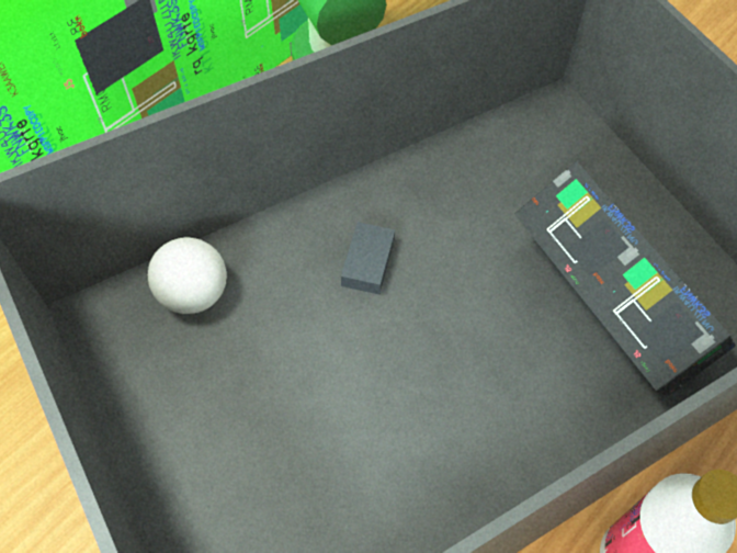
<question>The ball near [186, 275] farther than the bottle near [681, 516] by? Answer in millimeters. Number only.</question>
<answer>184</answer>
<question>Point [240, 219] farther than the box near [624, 281] by? Answer in millimeters. Number only.</question>
<answer>120</answer>
<question>Point [377, 19] farther than point [720, 380] by? Answer in millimeters. Number only.</question>
<answer>285</answer>
<question>What's the depth of the block near [367, 258] in this frame? Answer in millimeters. Number only.</question>
<answer>740</answer>
<question>Depth order question: does point [263, 140] come after point [510, 172] going away from the camera? Yes or no?</question>
<answer>No</answer>
<question>Let me know the depth of point [531, 77]. Answer in millimeters. Number only.</question>
<answer>851</answer>
<question>Estimate the camera's range to point [536, 178]. Answer in millimeters. Number only.</question>
<answer>813</answer>
<question>Now find how far the block near [367, 258] is from point [240, 219]. Answer in millimeters. Number only.</question>
<answer>136</answer>
